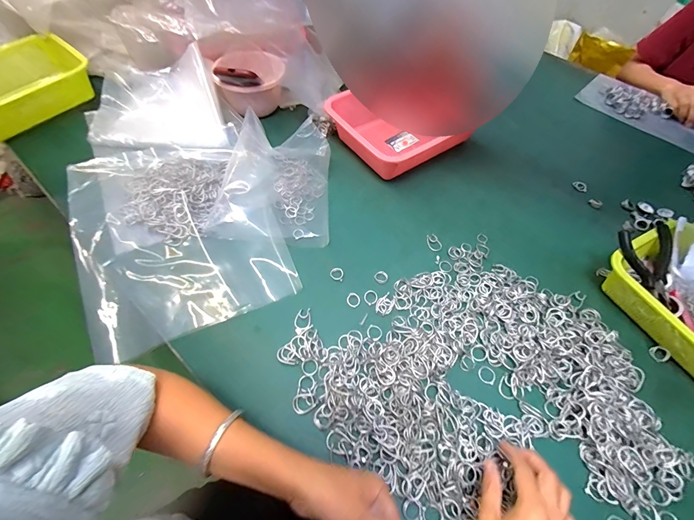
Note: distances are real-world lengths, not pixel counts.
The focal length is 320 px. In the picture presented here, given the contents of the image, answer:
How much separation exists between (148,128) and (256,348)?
0.517 meters

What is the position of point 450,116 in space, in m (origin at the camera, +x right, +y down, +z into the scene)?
(0.232, -0.323, 0.718)

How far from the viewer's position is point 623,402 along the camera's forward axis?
1.352 feet

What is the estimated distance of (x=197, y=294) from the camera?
1.595ft

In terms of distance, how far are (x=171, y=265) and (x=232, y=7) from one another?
0.516m

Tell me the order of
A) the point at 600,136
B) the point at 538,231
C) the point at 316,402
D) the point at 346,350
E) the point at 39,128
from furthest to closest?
the point at 600,136 > the point at 39,128 > the point at 538,231 > the point at 346,350 > the point at 316,402

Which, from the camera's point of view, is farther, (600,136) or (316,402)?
(600,136)

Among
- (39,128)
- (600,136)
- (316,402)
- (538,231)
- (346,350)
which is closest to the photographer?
(316,402)

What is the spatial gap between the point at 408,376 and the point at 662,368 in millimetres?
371

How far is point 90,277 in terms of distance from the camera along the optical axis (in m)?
0.498

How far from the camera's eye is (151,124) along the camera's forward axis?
65.1 cm

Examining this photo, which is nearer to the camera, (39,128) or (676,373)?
(676,373)

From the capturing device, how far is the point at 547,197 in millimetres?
622

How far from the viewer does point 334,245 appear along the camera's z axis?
0.539m

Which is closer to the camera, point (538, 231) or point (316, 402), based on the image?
point (316, 402)

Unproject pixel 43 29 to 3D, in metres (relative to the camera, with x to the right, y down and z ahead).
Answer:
(-0.656, -0.499, 0.692)

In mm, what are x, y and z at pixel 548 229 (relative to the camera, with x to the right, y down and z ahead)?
(365, -55, 580)

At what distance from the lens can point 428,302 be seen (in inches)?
19.30

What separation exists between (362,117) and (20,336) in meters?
1.793

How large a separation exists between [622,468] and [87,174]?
0.904 meters

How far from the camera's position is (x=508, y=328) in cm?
47.0

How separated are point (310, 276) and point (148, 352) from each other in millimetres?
245

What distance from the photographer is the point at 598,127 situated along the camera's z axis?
802 mm
